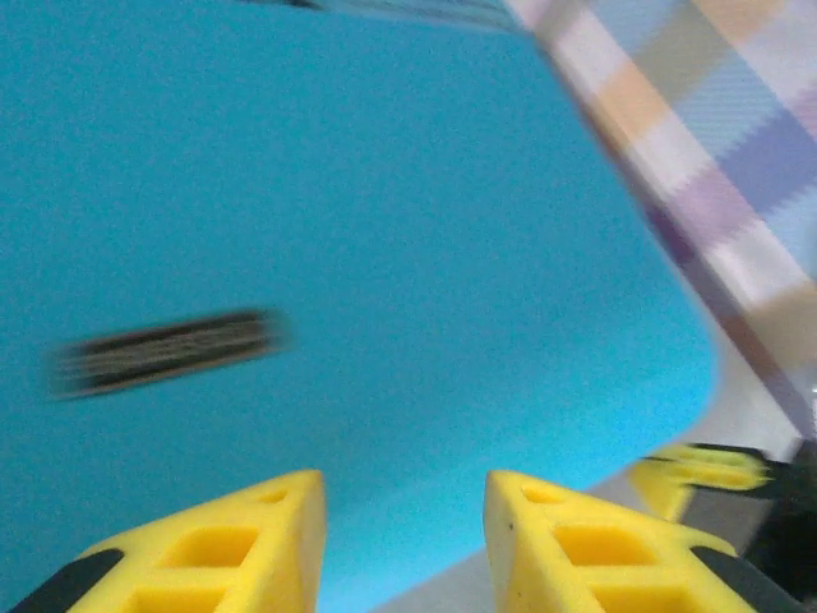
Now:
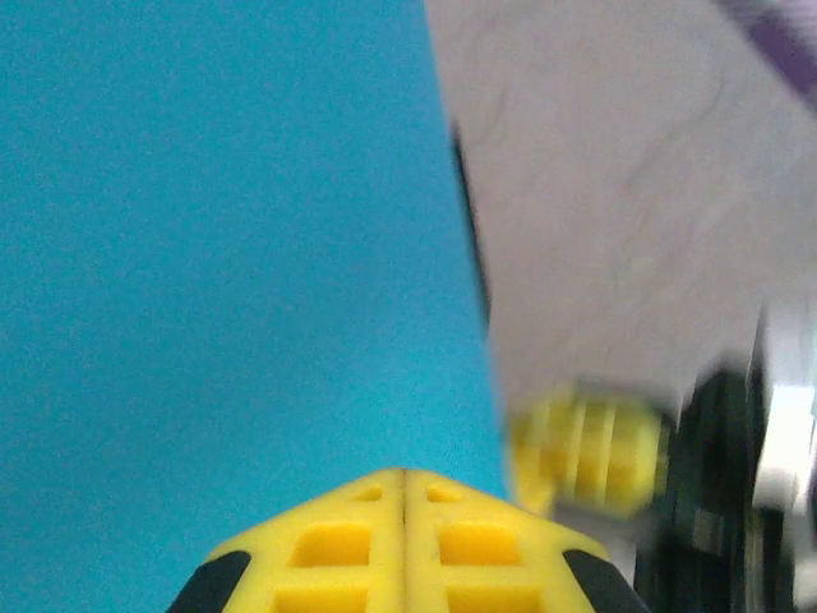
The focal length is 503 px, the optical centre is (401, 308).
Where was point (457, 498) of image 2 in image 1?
on the gripper
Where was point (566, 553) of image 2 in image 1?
on the gripper
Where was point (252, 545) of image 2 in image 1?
on the gripper
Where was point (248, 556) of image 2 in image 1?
on the gripper
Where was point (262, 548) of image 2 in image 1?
on the gripper
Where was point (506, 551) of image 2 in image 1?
on the gripper
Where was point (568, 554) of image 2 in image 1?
on the gripper
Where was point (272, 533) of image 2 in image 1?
on the gripper
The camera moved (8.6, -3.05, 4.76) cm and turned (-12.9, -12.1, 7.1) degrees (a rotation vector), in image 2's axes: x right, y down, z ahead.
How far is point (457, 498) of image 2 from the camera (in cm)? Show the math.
Match in image 1: it moves with the camera, so can't triangulate
Estimated depth ≈ 7.7 cm
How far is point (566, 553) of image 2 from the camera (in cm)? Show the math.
Match in image 1: it moves with the camera, so can't triangulate
Estimated depth ≈ 6.1 cm
